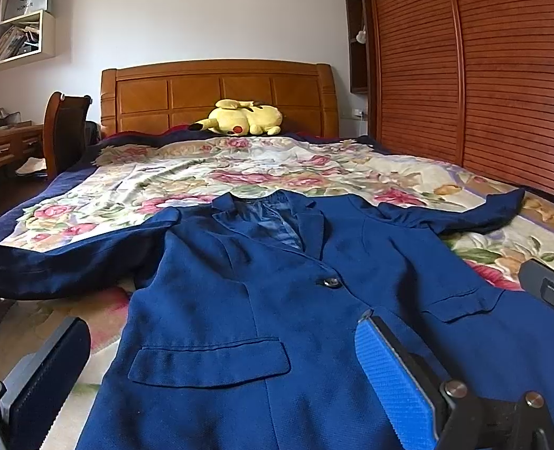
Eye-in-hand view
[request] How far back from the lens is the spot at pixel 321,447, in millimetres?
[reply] 151
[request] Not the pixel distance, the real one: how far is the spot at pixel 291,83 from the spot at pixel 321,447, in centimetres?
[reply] 179
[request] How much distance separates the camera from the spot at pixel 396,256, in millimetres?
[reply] 391
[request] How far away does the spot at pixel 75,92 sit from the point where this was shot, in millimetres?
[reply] 1466
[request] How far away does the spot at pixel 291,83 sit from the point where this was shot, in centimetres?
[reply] 169
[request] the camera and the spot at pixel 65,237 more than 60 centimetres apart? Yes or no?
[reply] no
